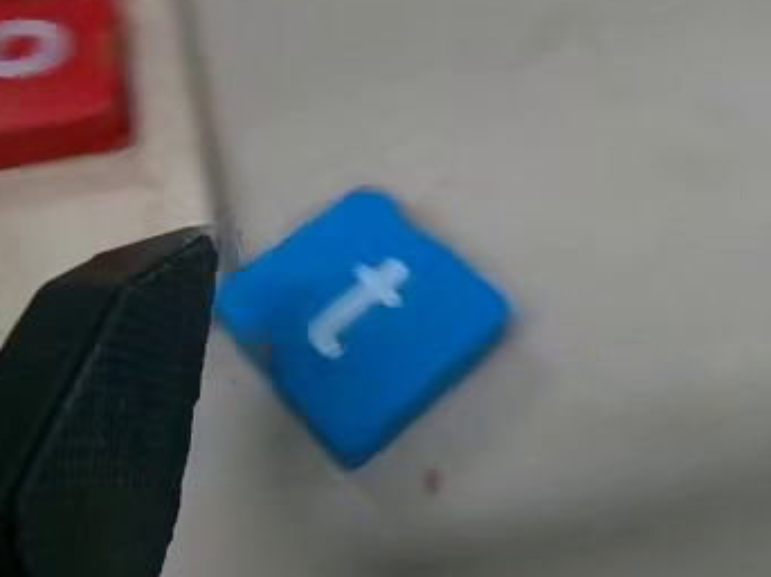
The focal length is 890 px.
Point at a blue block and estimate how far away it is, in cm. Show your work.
Pixel: (358, 315)
Edges: (293, 235), (437, 399)
Size in the image = √((437 − 293)² + (399 − 235)²) = 218 px
Physical size ≈ 3.1 cm
Distance = focal length × physical size ÷ size in the image = 890 × 3.1 ÷ 218 = 12.7 cm
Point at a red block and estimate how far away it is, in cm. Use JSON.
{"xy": [30, 84], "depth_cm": 13.9}
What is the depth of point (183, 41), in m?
0.156
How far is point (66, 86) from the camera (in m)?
0.138
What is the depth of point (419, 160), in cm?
13.9
